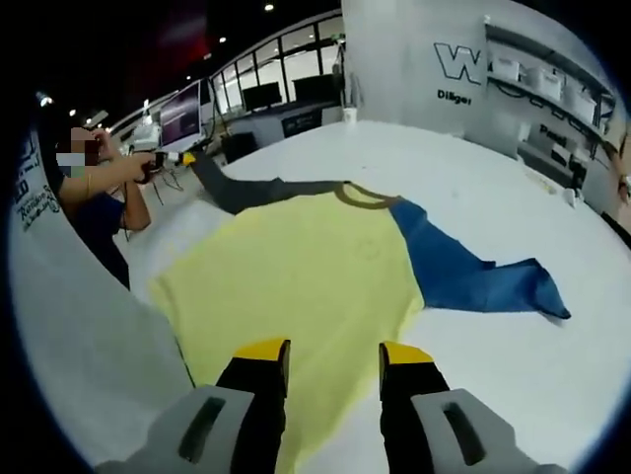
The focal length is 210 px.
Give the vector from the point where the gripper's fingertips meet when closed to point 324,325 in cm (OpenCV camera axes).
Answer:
(-1.2, 3.0, 9.1)

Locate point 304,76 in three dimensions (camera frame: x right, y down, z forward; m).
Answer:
(-0.426, -3.335, 3.068)

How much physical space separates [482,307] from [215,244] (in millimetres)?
429

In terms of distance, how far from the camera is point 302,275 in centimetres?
27.3

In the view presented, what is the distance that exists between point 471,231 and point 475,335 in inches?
7.55

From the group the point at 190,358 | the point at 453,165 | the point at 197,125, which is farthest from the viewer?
the point at 197,125

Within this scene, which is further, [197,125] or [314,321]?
[197,125]

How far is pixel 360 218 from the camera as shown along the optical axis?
0.341 meters

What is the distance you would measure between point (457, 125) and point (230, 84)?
18.262ft

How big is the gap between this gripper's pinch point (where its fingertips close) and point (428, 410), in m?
0.085

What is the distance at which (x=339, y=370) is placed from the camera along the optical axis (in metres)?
0.180

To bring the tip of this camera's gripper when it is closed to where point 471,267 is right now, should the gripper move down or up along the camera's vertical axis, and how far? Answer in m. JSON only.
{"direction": "up", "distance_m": 0.028}

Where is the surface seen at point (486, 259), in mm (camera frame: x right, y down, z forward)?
(245, 19, 250)

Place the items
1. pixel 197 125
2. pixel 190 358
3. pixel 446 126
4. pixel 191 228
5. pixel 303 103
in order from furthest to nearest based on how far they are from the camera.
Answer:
pixel 303 103 > pixel 446 126 > pixel 197 125 > pixel 191 228 > pixel 190 358

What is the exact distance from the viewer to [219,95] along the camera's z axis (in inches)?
163.19

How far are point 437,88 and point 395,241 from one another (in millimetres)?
2590

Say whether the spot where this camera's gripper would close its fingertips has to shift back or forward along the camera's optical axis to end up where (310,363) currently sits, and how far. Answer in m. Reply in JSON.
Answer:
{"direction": "forward", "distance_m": 0.060}

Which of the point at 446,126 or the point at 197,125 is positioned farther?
the point at 446,126

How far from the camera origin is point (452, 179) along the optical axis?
1.419ft

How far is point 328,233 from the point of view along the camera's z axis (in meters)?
0.324

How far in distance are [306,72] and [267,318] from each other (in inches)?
174.78

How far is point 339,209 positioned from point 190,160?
43.0 centimetres

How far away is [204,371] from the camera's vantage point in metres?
0.181

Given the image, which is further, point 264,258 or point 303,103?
point 303,103

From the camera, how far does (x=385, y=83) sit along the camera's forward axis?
1.939 metres

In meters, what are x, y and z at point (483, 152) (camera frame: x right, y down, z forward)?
(0.641, -0.384, 0.604)

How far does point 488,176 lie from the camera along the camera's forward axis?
1.462 feet
